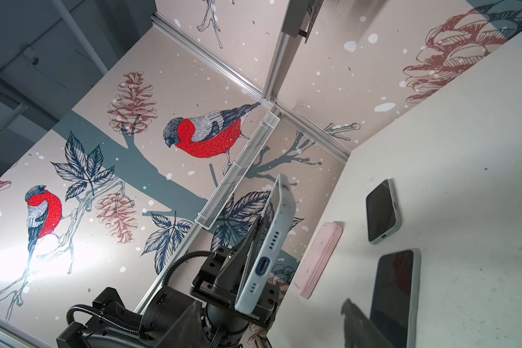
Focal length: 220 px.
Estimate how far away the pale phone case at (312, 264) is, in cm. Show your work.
True size ≈ 19.9 cm
Edge pixels: (298, 293), (333, 223)
Size in the image = √((333 − 298)² + (293 − 223)²) = 78 px
Distance from the camera = focal length × true size / size in the image = 220 × 19.9 / 78 = 56.1 cm
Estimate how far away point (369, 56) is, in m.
0.588
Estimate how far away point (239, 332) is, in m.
0.263
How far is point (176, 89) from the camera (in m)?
0.850
